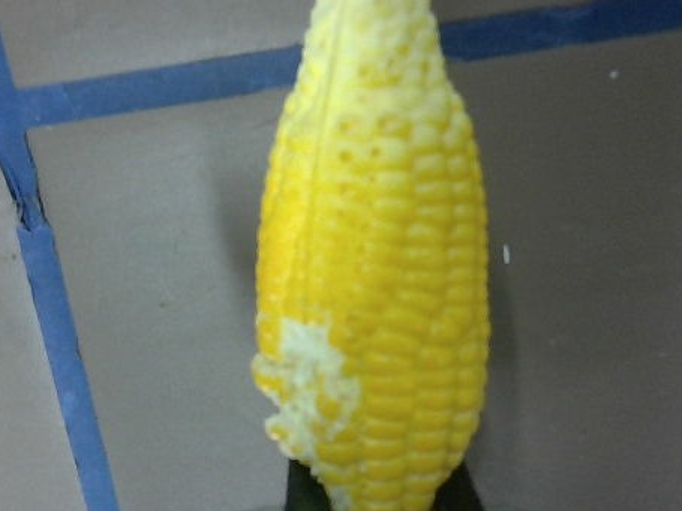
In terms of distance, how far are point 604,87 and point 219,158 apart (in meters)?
0.099

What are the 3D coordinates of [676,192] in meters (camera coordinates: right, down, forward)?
(0.087, -0.016, 0.182)

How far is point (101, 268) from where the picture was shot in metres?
0.191

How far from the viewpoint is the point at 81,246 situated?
19.0 cm

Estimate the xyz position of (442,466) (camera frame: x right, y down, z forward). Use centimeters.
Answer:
(1.9, 3.9, 13.1)

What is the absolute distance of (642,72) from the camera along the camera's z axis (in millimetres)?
173

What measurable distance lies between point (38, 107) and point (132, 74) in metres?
0.027

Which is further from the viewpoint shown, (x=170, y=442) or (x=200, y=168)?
(x=170, y=442)

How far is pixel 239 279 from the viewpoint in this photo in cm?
19.2

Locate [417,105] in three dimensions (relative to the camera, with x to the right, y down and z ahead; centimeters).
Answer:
(1.3, -2.6, 11.9)

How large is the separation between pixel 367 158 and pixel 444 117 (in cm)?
1.5

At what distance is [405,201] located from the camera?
0.119m

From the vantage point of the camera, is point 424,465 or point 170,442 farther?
point 170,442

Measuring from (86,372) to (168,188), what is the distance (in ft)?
0.202

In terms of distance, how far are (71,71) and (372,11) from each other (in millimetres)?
93

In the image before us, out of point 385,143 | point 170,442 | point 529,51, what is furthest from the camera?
point 170,442

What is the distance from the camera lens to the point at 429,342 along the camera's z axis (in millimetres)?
123

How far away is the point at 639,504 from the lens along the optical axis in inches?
8.31

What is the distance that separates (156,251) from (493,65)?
0.101 meters

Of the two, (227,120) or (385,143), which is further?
(227,120)

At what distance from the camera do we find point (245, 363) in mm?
199

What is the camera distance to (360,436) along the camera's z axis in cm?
12.6

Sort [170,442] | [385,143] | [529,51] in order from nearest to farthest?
[385,143]
[529,51]
[170,442]
